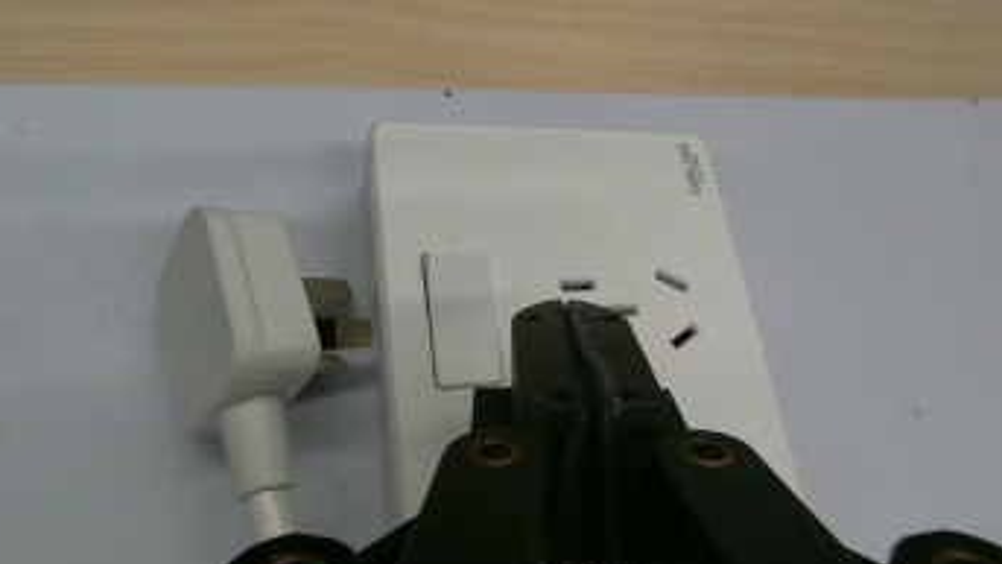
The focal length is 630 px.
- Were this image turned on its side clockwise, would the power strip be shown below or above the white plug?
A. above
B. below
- B
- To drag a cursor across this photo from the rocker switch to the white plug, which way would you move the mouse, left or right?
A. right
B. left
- B
